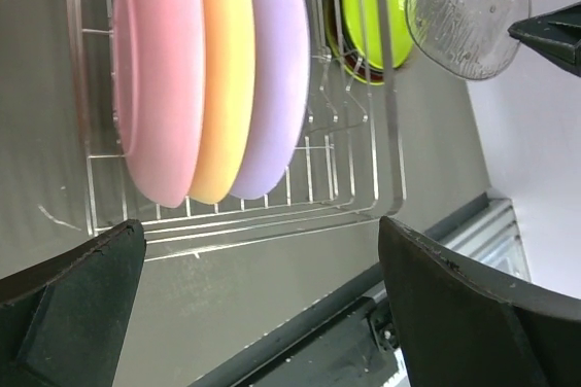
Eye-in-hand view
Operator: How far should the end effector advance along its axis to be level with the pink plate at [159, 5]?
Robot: About 115 millimetres
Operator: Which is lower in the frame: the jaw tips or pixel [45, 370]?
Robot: Pixel [45, 370]
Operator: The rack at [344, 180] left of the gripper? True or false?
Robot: False
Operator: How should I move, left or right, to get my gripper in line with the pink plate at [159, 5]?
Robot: Left
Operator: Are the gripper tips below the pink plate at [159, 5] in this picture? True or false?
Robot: True
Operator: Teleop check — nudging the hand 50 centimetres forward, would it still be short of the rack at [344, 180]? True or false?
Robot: False
